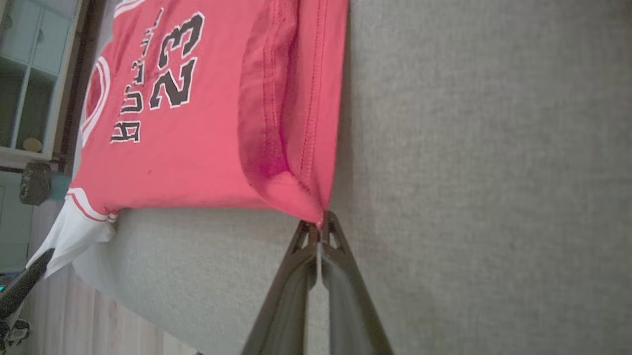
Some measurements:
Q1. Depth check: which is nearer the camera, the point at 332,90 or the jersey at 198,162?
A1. the point at 332,90

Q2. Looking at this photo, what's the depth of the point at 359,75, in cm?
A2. 12.5 centimetres

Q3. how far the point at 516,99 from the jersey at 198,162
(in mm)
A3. 182 millimetres

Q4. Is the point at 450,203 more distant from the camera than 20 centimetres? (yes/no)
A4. no

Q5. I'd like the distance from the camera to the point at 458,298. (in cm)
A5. 10.4 centimetres

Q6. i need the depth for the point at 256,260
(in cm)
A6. 16.8 centimetres

